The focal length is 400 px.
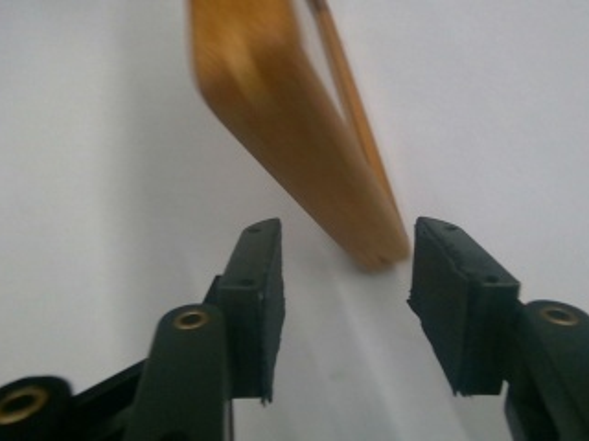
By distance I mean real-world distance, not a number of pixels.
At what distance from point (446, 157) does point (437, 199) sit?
0.028m

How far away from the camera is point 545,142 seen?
0.696ft

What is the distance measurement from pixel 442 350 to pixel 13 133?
0.226 meters

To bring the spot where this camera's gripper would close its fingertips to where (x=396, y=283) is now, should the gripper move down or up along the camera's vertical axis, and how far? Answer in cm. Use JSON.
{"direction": "down", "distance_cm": 2.1}

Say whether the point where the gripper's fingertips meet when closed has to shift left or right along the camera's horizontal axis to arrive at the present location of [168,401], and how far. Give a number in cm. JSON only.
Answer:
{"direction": "left", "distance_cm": 3.1}

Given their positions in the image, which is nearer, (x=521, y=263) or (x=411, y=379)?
(x=411, y=379)

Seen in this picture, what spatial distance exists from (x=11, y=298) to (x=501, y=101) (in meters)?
0.263

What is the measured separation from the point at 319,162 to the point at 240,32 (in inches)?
1.33

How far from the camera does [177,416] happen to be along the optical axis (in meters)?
0.051

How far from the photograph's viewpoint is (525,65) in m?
0.243

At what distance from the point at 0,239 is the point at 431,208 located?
0.195 m

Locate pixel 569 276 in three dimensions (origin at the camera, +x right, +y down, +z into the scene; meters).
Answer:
(0.124, 0.025, 0.174)

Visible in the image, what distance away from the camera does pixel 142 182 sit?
7.68 inches

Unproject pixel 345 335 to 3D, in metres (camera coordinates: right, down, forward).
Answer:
(0.021, 0.046, 0.161)

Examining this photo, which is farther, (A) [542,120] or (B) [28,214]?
(A) [542,120]

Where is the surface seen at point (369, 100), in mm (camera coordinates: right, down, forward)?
(43, -69, 225)

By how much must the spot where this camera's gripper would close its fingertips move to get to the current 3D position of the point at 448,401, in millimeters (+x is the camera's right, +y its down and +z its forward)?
(44, 62, 37)

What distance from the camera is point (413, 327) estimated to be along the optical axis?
0.162 m

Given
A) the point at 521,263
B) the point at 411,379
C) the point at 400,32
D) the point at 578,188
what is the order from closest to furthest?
the point at 411,379
the point at 521,263
the point at 578,188
the point at 400,32

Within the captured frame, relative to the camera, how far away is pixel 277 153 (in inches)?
3.55

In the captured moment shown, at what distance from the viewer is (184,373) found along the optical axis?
5.8 cm

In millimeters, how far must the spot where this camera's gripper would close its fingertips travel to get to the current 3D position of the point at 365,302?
64

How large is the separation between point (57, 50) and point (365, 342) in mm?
238

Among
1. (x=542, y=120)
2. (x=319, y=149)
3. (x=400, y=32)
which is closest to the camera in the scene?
(x=319, y=149)

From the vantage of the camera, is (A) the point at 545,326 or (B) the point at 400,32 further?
(B) the point at 400,32

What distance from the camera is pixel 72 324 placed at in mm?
162

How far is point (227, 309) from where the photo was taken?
7.3 cm
